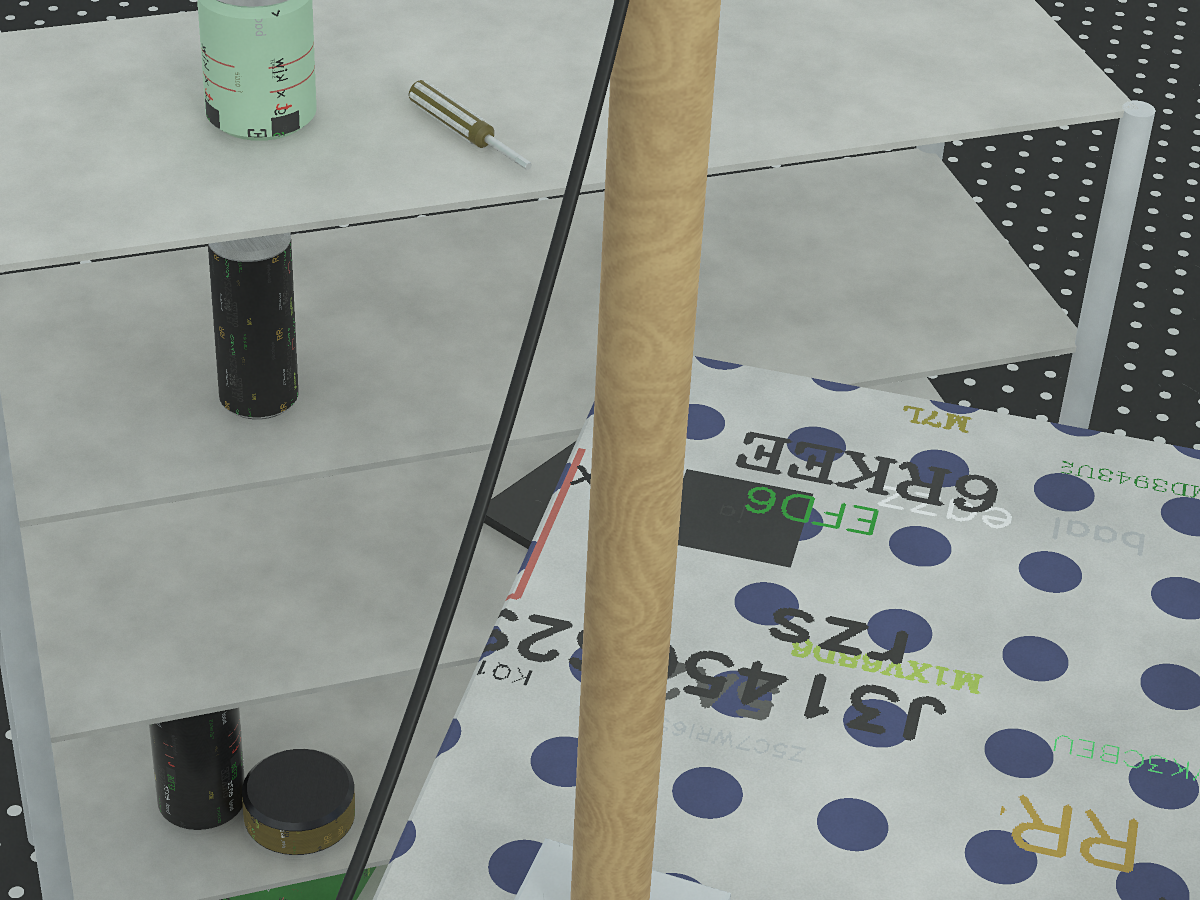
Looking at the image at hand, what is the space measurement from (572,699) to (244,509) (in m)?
0.92

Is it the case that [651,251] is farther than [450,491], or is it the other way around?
[450,491]

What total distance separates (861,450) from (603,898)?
0.33 meters

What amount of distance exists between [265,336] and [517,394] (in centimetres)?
100.7

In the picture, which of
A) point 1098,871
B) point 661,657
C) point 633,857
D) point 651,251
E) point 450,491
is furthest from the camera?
point 450,491

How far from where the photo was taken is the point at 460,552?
551 millimetres

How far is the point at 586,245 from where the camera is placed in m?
1.77

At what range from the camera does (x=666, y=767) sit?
907mm

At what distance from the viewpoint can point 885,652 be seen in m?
0.96

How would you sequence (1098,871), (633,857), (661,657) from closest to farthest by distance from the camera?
(661,657) → (633,857) → (1098,871)

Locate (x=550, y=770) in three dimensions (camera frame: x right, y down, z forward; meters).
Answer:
(-0.019, 0.122, 0.903)

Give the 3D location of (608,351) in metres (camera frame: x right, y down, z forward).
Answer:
(0.002, -0.027, 0.663)

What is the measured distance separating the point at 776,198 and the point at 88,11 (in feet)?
5.47

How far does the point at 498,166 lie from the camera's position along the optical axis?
1.49m

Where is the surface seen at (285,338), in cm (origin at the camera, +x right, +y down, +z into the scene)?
(-20.6, -7.3, 155.6)

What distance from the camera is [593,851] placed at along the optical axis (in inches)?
30.93

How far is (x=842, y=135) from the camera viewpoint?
60.37 inches

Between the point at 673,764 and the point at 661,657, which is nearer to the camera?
the point at 661,657

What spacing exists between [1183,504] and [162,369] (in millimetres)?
809

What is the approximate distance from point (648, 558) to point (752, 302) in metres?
1.03

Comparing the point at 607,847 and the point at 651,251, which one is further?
the point at 607,847

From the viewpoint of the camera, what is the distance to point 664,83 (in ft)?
1.98

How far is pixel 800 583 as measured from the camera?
39.12 inches
